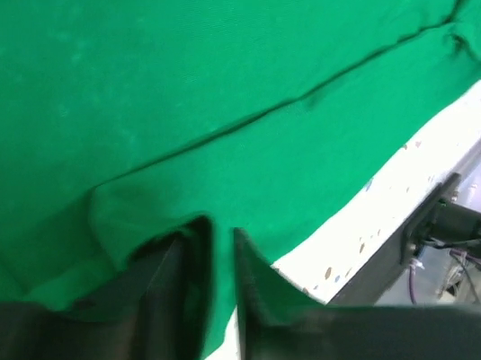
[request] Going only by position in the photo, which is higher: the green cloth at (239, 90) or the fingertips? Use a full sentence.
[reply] The green cloth at (239, 90) is higher in the photo.
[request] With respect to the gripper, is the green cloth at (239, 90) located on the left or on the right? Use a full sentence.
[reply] To reach the green cloth at (239, 90), the hand has to go right.
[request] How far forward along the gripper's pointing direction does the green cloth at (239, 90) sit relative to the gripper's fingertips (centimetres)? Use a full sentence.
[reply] Along where the gripper points, the separation between its tips and the green cloth at (239, 90) is 6.6 centimetres.
